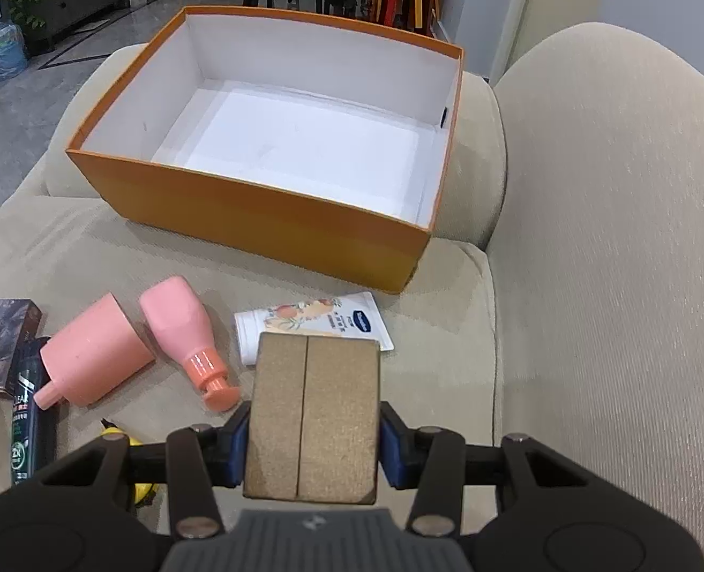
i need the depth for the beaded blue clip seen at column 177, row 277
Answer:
Beaded blue clip not visible.
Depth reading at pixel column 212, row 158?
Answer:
38.4 cm.
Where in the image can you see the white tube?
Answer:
column 318, row 320
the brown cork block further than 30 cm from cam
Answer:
No.
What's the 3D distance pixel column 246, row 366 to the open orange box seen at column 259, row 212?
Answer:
11.1 cm.
